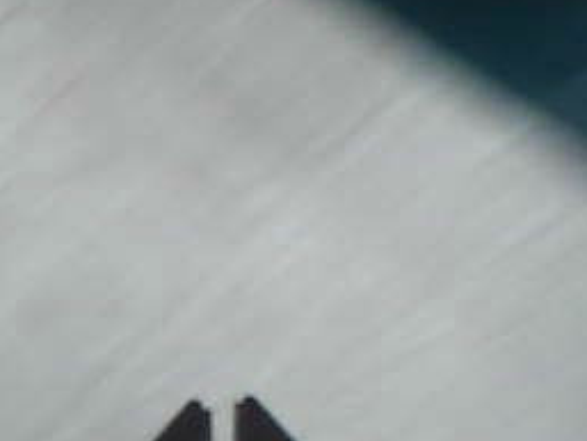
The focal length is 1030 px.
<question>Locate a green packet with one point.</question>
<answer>I can't find the green packet in this picture.</answer>
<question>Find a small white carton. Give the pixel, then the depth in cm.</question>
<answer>I don't see a small white carton.</answer>
